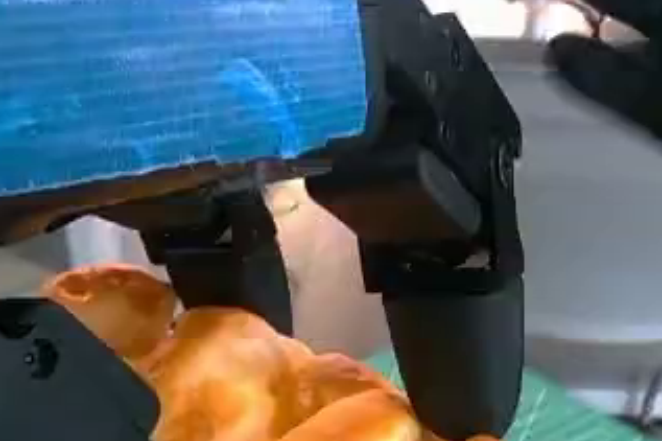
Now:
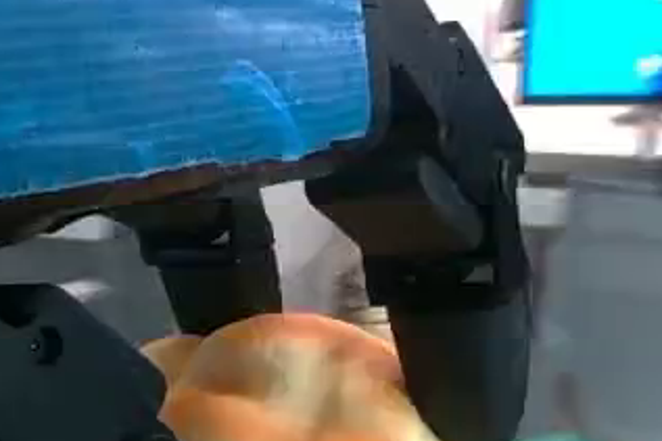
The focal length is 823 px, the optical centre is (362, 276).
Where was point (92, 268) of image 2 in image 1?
out of view
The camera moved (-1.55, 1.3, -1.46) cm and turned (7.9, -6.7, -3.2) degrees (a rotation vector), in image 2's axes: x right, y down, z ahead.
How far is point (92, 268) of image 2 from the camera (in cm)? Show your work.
In image 1: out of view, so can't triangulate
Depth by eye ≈ 126.1 cm
